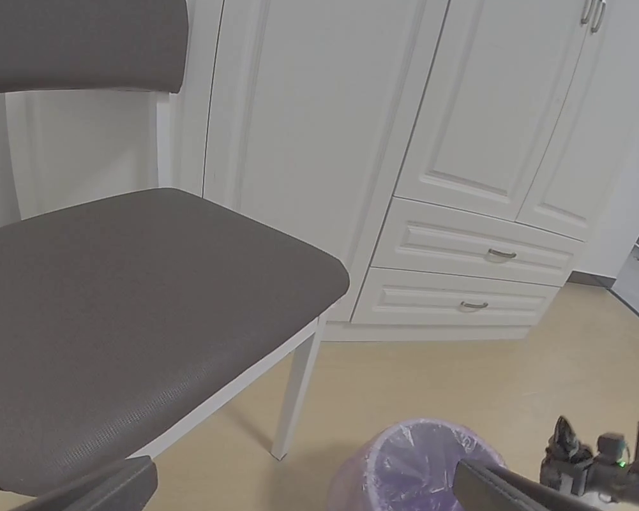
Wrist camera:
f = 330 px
**Question:** Between the spot at pixel (275, 90) and the spot at pixel (88, 151), what's the distance? In mm, please. Roughly is fine. Digits only.
**Answer:** 363

**Question:** I need to know: is the spot at pixel (88, 151) over 420 mm from the camera?
**Answer:** Yes.

**Question:** i need the depth for the spot at pixel (468, 222)
In mm, please. Roughly is fine. Digits only.
**Answer:** 809

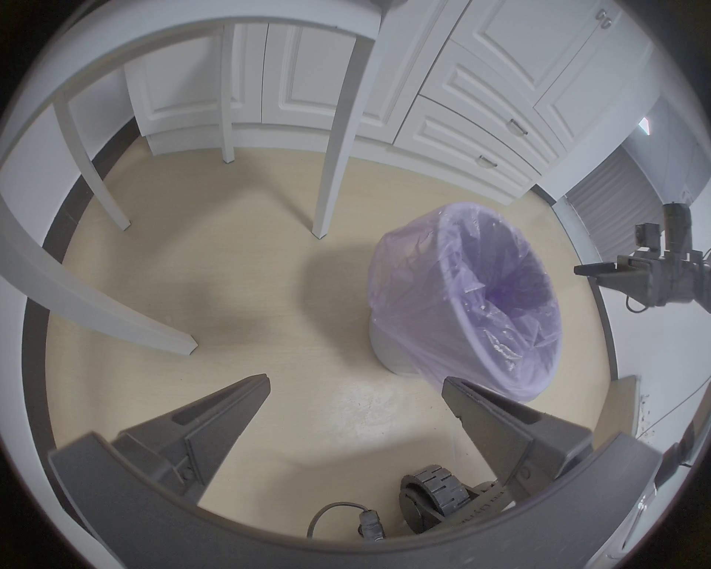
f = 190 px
**Question:** Between the spot at pixel (405, 153) and the spot at pixel (507, 202), what's the distance? In mm, please. Roughly is fine. Digits only.
**Answer:** 686

**Question:** I need to know: is the spot at pixel (507, 202) over 340 mm from the camera?
**Answer:** Yes.

**Question:** i need the depth for the spot at pixel (277, 312)
In mm, please. Roughly is fine. Digits only.
**Answer:** 321

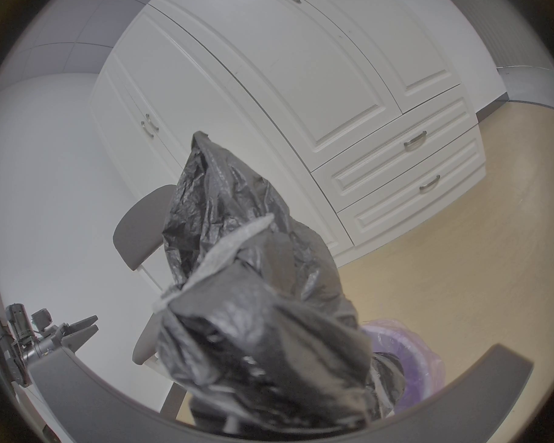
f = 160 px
**Question:** Between the spot at pixel (236, 131) and the spot at pixel (410, 288), what's the distance? In mm, please. Roughly is fine. Digits only.
**Answer:** 796

**Question:** I need to know: is the spot at pixel (353, 282) over 310 mm from the camera?
**Answer:** Yes.

**Question:** i need the depth for the spot at pixel (236, 131)
In mm, please. Roughly is fine. Digits only.
**Answer:** 504

